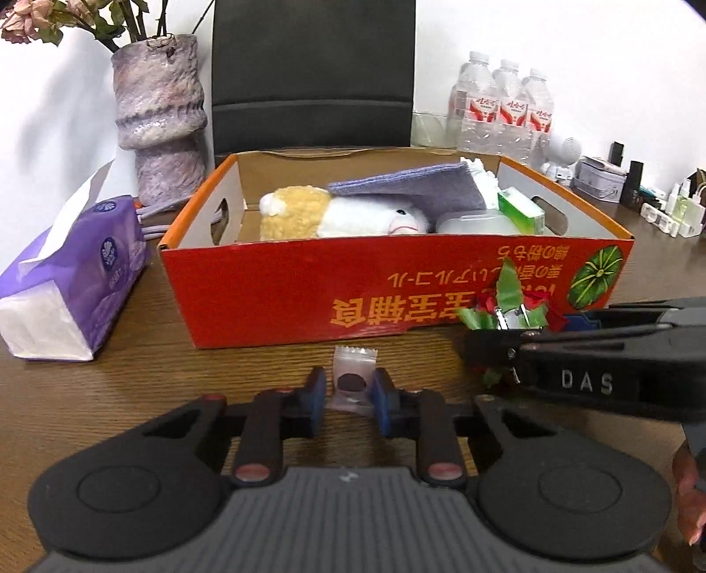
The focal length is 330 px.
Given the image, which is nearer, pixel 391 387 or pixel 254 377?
pixel 391 387

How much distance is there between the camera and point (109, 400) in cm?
15.1

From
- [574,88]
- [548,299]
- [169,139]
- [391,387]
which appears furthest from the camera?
[574,88]

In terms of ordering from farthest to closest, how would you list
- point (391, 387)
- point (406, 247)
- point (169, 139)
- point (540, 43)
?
point (540, 43)
point (169, 139)
point (406, 247)
point (391, 387)

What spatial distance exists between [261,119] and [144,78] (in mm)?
170

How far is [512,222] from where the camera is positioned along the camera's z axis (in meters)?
0.238

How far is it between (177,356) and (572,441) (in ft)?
0.669

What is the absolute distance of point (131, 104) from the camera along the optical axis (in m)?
0.294

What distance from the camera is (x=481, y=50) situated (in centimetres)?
41.7

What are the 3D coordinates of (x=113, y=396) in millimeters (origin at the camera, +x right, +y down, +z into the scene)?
(-143, 60, 154)

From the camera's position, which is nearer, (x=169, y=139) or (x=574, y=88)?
(x=169, y=139)

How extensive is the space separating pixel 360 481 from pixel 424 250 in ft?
0.417

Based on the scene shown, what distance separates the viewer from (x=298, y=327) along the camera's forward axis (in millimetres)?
186

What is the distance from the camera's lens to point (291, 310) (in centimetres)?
17.7

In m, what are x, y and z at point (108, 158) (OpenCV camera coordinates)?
(-0.426, -0.241, 0.426)

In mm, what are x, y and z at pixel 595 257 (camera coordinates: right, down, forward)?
(175, -28, 187)

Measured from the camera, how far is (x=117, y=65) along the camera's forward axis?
0.262 meters

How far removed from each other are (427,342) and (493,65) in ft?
1.759

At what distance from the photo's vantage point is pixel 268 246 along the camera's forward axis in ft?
0.491

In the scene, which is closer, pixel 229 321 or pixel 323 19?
pixel 229 321

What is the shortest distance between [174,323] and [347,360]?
0.141m

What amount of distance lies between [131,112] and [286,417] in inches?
16.75

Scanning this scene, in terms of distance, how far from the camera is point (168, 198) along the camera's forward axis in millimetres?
391
